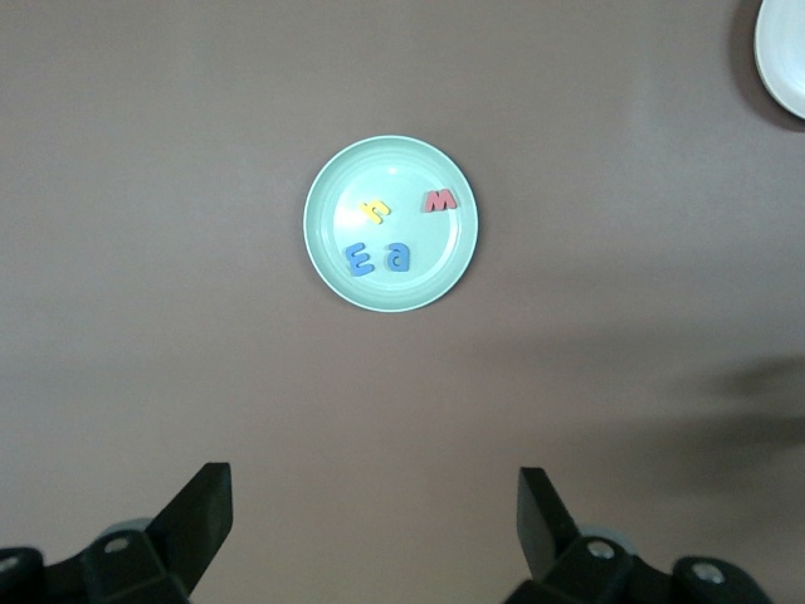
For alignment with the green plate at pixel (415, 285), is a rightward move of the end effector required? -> Yes
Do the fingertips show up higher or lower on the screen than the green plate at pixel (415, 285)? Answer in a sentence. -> In the frame, the fingertips appear lower than the green plate at pixel (415, 285).
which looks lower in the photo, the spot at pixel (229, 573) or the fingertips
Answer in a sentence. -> The spot at pixel (229, 573) is lower in the photo.
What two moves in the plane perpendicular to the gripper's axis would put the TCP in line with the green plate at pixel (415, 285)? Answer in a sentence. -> In the end effector's frame, pointing the fingers straight at the green plate at pixel (415, 285) calls for a shift of 2.1 centimetres right and 5.2 centimetres up.
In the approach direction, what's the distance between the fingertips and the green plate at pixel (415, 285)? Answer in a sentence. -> Measured along the approach axis, the fingertips are short of the green plate at pixel (415, 285) by 42.6 centimetres.
